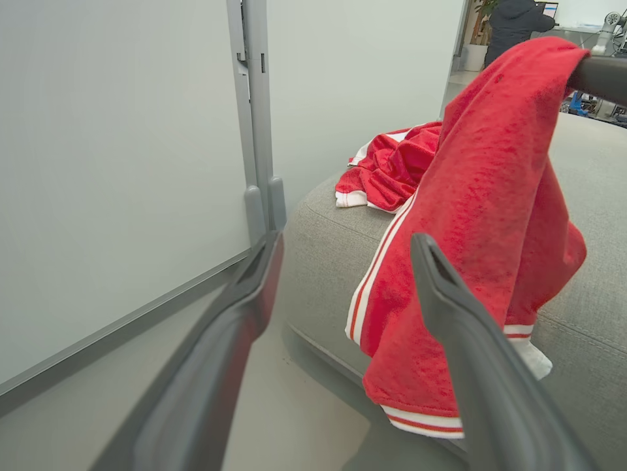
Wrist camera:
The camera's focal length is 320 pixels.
If you measured straight from pixel (x=411, y=382) to pixel (x=364, y=167) with a ruler, what would you get? Answer: 33.4 centimeters
If you measured straight from pixel (x=566, y=135) to pixel (x=475, y=252) with a ruler, what would you get? Answer: 75.6 centimeters
If you measured straight from pixel (x=406, y=416) to pixel (x=261, y=23) with a ruler, what would you get? Answer: 66.3 centimeters
Which is further off, pixel (x=411, y=382) or pixel (x=566, y=135)? Answer: pixel (x=566, y=135)
